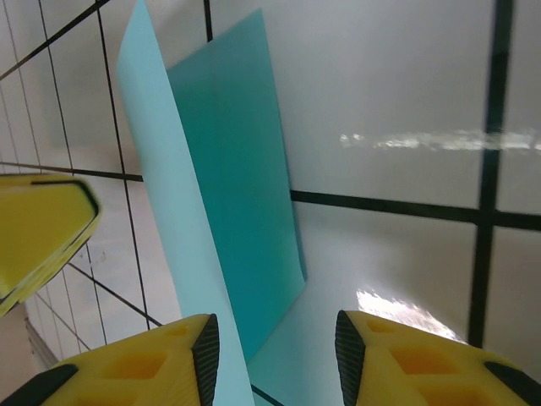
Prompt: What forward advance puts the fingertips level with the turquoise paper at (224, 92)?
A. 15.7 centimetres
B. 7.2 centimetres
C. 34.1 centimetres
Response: B. 7.2 centimetres

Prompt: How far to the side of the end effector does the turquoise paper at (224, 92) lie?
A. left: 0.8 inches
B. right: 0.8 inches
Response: A. left: 0.8 inches

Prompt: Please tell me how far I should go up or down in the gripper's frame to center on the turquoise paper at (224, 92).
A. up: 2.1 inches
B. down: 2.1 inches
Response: A. up: 2.1 inches

